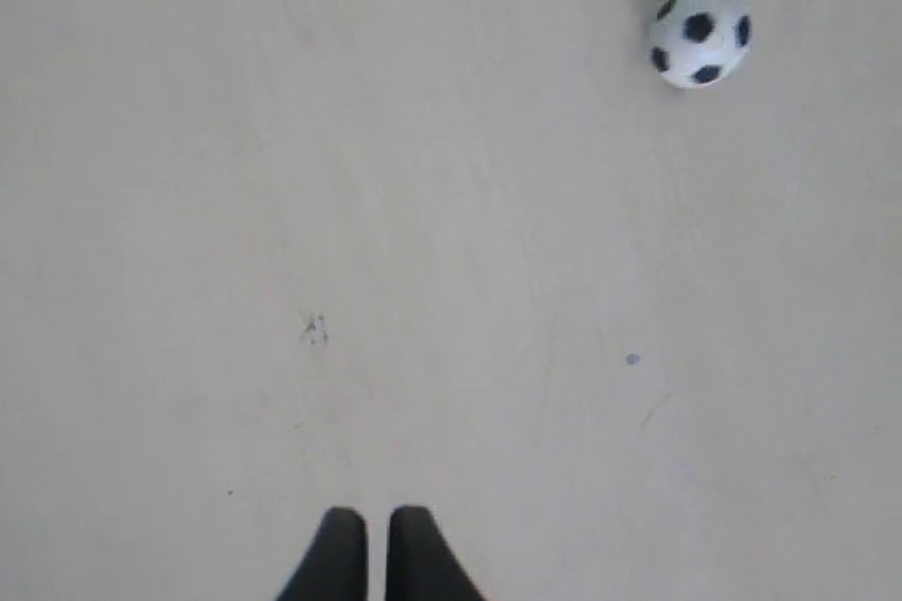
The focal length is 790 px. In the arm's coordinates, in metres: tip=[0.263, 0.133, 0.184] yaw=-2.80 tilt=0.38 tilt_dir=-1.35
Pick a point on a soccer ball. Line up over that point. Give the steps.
Soccer ball: pixel (701, 44)
Where the gripper would land: (350, 445)
Offset right in the picture ≈ 0.134 m
Offset up in the picture ≈ 0.160 m
Picture right, in the arm's axes = (cos(yaw), sin(yaw)) = (cos(-2.80), sin(-2.80)) = (-0.942, -0.335)
Picture up, in the arm's axes = (-sin(yaw), cos(yaw)) = (0.335, -0.942)
Move = offset right × picture right + offset up × picture up = 0.134 × (-0.942, -0.335) + 0.160 × (0.335, -0.942) = (-0.073, -0.196) m
Goal = tip + move = (0.263, 0.133) + (-0.073, -0.196) = (0.190, -0.063) m
Length of the move = √((-0.073)² + (-0.196)²) = 0.209 m
Already lined up (within 0.02 m)? 0.209 ≥ 0.02, so no
